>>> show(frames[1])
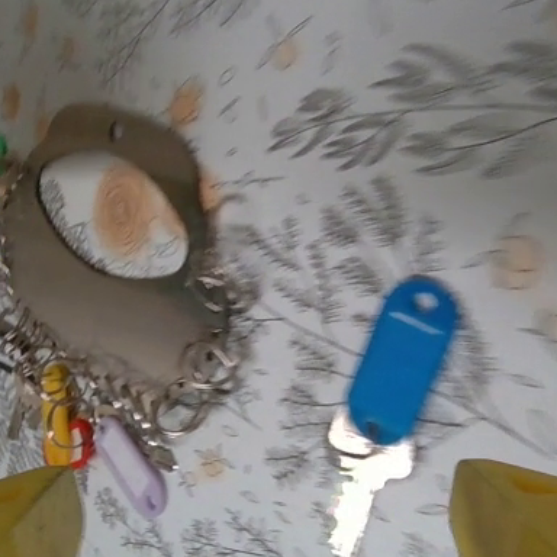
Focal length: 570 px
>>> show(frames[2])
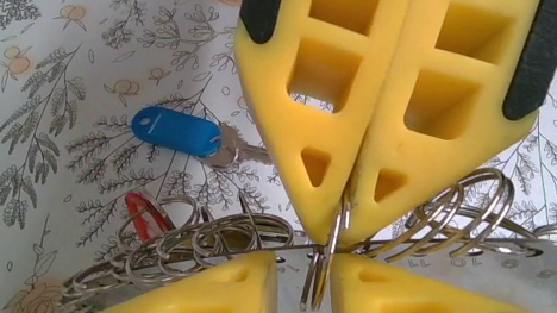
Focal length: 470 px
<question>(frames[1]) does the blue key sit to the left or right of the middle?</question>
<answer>right</answer>
